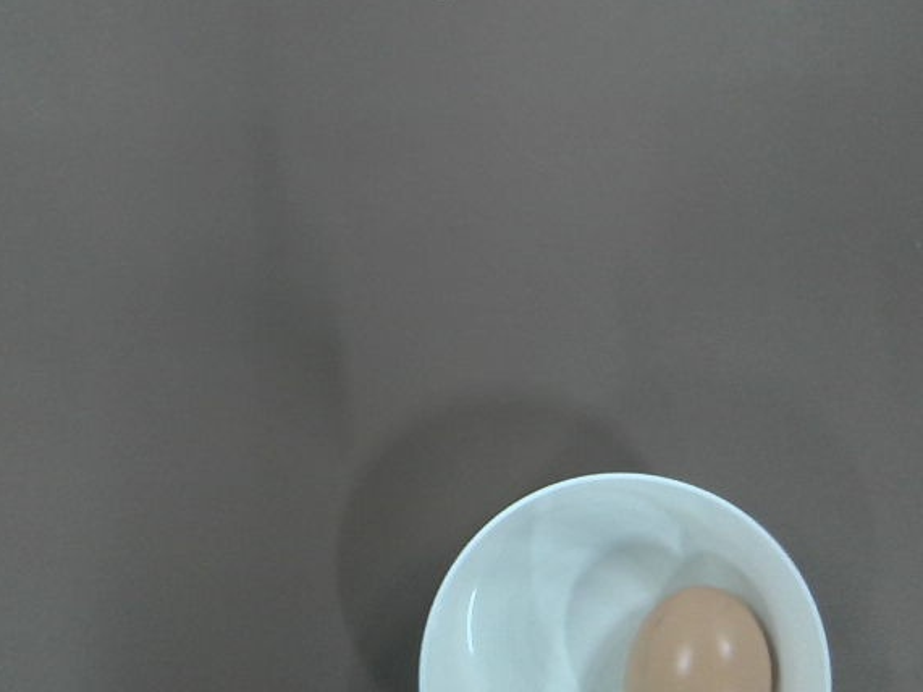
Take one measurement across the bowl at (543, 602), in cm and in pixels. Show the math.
True size ~ 11.3 cm
Opposite edges: (443, 582), (804, 582)
Apparent size = 804 - 443 = 361 px
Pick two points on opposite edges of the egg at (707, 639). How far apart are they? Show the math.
True size ~ 3.9 cm
Opposite edges: (636, 639), (765, 639)
Apparent size = 765 - 636 = 129 px
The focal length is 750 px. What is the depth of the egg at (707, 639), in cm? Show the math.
Depth = focal length * true size / apparent size = 750 * 3.9 / 129 = 22.7 cm
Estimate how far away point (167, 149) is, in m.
0.280
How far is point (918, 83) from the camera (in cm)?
27.7
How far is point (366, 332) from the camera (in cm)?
27.5
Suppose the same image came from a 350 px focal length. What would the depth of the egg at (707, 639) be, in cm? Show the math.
Depth = focal length * true size / apparent size = 350 * 3.9 / 129 = 10.6 cm
